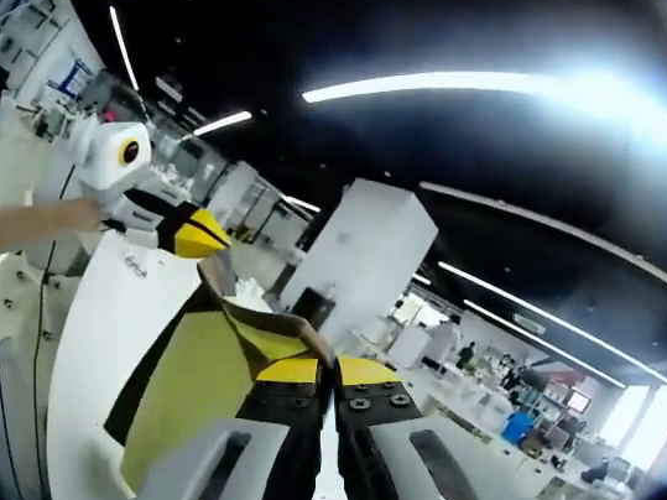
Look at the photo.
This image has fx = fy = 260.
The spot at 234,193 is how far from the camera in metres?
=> 6.10 metres
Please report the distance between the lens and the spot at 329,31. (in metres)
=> 1.76 metres
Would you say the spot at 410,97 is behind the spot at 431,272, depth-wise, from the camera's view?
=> no
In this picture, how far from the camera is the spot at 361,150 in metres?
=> 3.33 metres
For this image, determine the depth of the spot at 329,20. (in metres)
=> 1.63 metres
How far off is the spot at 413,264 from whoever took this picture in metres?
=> 3.62 metres
